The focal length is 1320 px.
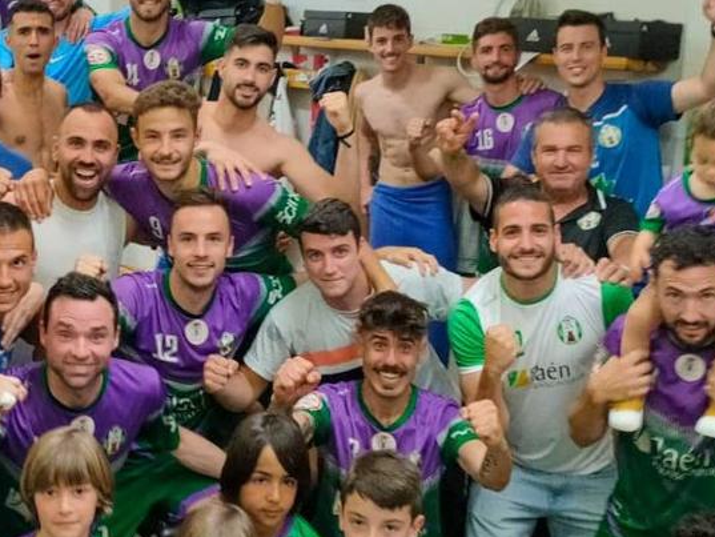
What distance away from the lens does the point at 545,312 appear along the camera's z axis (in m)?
3.56

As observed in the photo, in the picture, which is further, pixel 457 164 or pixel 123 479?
pixel 457 164

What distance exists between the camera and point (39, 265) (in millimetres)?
3582

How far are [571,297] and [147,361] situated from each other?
1.14 metres

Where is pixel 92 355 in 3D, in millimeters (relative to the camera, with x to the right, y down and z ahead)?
(-593, 193, 2903)

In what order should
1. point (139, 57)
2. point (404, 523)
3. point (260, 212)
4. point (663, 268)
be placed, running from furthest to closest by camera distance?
1. point (139, 57)
2. point (260, 212)
3. point (663, 268)
4. point (404, 523)

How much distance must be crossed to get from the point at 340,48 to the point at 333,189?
213 centimetres

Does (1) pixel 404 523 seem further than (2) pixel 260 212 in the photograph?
No

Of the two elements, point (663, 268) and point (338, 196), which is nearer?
point (663, 268)

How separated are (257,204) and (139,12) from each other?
1.23 metres

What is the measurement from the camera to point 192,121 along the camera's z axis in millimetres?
3677

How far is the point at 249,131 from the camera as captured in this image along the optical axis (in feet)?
14.0

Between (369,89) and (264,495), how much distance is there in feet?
8.65

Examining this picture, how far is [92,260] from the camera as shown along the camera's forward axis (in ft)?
11.1

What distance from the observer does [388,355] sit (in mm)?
3105

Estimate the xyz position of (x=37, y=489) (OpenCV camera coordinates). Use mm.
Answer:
(-636, 440, 2555)

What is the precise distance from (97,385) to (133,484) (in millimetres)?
390

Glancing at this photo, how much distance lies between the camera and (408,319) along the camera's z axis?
10.2 feet

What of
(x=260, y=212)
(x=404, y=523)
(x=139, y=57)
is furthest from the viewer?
(x=139, y=57)

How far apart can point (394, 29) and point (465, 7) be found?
88cm

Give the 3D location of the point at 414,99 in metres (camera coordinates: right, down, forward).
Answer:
(0.21, -0.63, 5.04)

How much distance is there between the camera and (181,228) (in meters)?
3.35

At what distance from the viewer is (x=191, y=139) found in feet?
12.0
